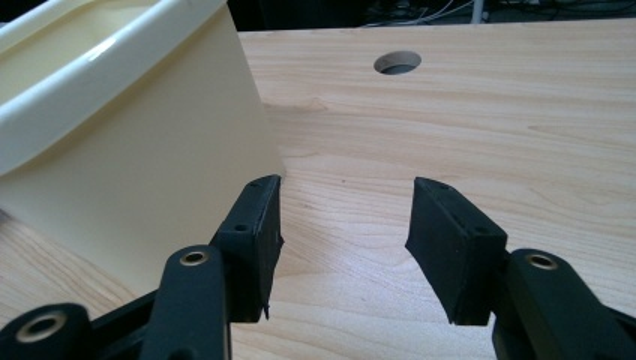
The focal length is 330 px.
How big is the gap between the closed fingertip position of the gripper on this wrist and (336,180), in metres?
0.143

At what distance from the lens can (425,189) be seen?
0.090 m

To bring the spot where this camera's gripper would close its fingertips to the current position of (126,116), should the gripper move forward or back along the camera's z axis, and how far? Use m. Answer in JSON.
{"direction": "forward", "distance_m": 0.028}

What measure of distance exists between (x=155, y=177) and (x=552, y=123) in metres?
0.273

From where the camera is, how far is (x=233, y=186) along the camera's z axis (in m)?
0.215

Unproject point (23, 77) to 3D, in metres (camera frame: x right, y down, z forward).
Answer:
(-0.202, -0.070, 0.223)

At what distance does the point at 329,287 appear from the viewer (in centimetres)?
19.8

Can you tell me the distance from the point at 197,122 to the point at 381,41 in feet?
0.960

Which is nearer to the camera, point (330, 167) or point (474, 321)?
point (474, 321)

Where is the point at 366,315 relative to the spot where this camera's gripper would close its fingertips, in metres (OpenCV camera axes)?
(0.019, 0.070, 0.070)

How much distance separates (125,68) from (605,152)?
28.4 centimetres

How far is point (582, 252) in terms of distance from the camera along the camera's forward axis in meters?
0.177

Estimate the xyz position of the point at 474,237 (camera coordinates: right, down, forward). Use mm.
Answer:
(33, 12, 69)

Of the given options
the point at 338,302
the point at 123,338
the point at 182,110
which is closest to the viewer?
the point at 123,338

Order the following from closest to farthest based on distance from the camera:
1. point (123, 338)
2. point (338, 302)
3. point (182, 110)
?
point (123, 338)
point (182, 110)
point (338, 302)

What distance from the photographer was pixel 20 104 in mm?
107

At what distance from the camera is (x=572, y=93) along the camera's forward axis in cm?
25.9

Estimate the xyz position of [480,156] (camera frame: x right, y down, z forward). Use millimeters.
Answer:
(120, -17, 238)

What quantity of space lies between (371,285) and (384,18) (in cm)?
198.2

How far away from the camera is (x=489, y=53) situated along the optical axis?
32.4 centimetres

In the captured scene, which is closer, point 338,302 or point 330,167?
point 338,302

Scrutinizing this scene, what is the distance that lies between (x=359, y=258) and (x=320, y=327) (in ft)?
0.156

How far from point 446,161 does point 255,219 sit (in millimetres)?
201

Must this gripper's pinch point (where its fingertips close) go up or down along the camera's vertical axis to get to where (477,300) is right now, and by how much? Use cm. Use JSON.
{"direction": "down", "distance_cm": 2.1}

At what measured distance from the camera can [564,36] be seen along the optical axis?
313mm

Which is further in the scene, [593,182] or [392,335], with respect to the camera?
[593,182]

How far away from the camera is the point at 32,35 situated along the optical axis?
222mm
